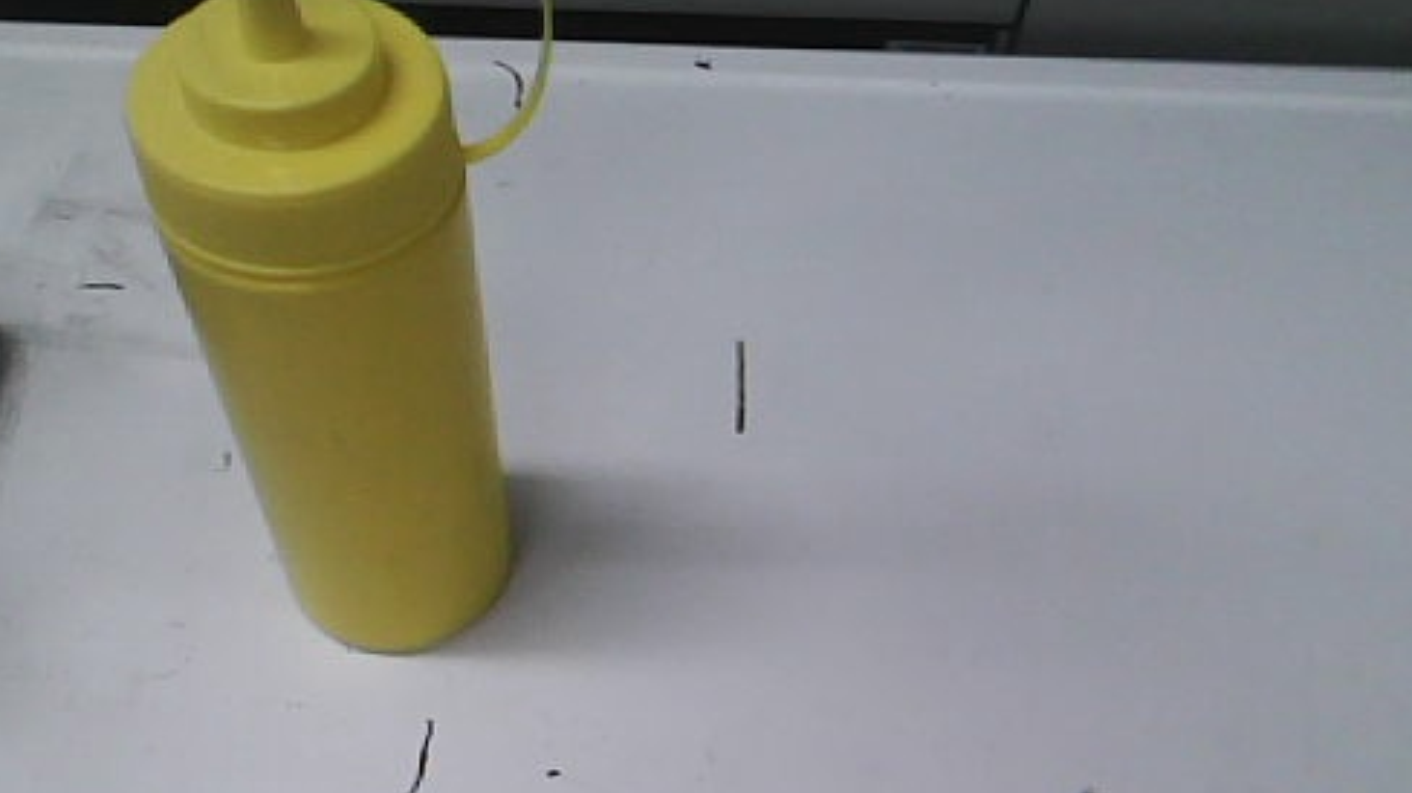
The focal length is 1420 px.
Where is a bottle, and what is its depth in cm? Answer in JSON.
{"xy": [296, 140], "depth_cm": 25.9}
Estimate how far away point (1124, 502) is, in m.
0.428
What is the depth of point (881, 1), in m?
0.534
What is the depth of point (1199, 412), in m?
0.447
